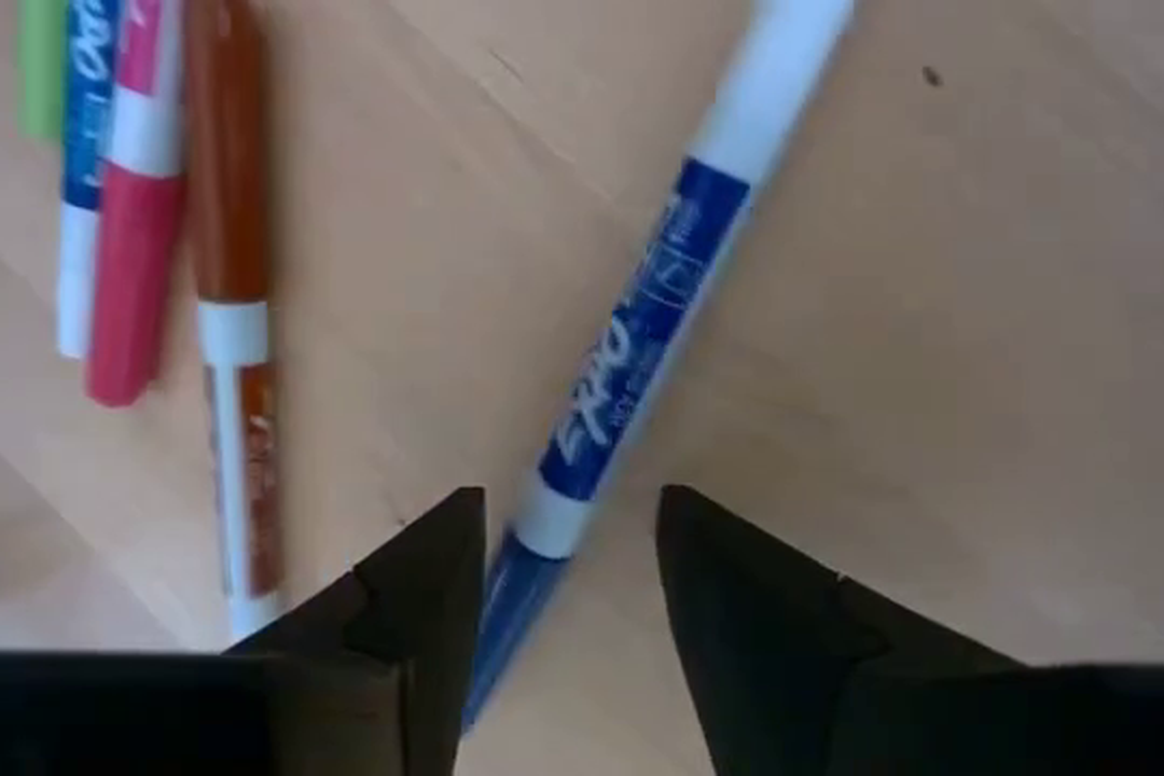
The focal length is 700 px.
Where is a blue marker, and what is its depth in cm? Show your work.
Location: (628, 367)
Opposite edges: (602, 335), (668, 368)
Apparent size = sqrt((668 - 602)**2 + (368 - 335)**2) = 74 px
True size ~ 1.0 cm
Depth = focal length * true size / apparent size = 700 * 1.0 / 74 = 9.5 cm
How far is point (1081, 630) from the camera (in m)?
0.10
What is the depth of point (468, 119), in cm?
10.9
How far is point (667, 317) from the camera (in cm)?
9.4
